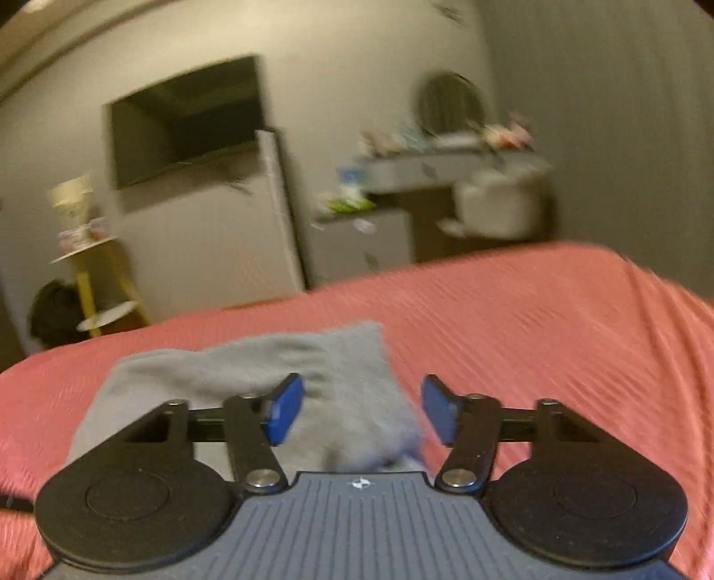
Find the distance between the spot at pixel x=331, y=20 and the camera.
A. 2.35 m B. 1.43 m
B
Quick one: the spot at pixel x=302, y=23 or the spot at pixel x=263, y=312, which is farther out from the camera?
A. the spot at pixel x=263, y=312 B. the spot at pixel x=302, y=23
B
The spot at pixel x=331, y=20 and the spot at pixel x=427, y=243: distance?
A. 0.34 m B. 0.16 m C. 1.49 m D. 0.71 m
C
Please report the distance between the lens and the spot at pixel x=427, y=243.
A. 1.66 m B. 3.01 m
A
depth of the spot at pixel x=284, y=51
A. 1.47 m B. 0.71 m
A
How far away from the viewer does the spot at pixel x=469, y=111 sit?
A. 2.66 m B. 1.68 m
B
